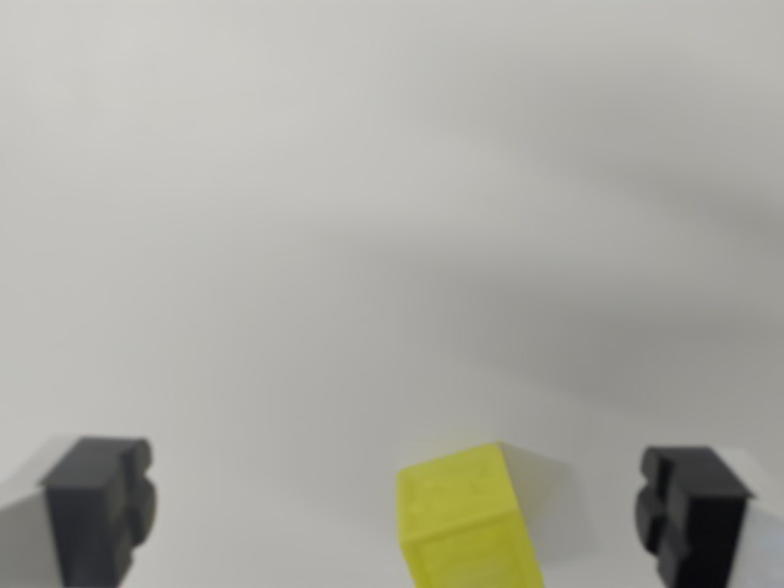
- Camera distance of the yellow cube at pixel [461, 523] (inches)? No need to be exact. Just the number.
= 10
